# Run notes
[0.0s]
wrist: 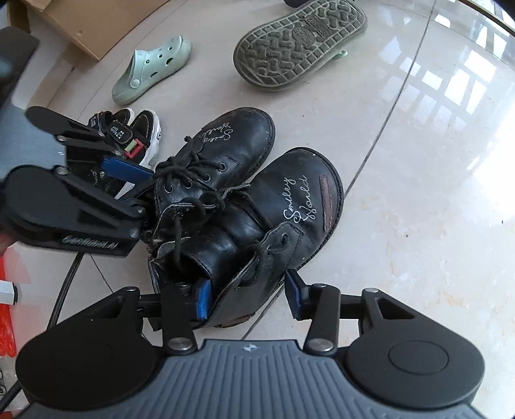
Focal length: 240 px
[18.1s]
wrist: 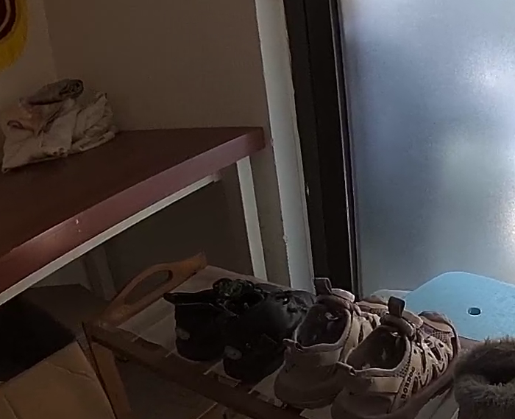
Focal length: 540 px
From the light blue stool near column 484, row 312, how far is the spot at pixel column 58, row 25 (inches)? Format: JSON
{"answer_in": 54.0}
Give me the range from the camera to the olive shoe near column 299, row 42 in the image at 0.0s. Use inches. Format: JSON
{"answer_in": 8.0}
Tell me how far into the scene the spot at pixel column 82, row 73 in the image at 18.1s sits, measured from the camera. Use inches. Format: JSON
{"answer_in": 59.9}
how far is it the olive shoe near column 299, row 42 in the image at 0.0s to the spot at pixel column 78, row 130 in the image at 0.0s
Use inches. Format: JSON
{"answer_in": 9.0}
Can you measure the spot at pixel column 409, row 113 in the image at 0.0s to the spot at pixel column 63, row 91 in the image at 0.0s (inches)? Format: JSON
{"answer_in": 43.0}
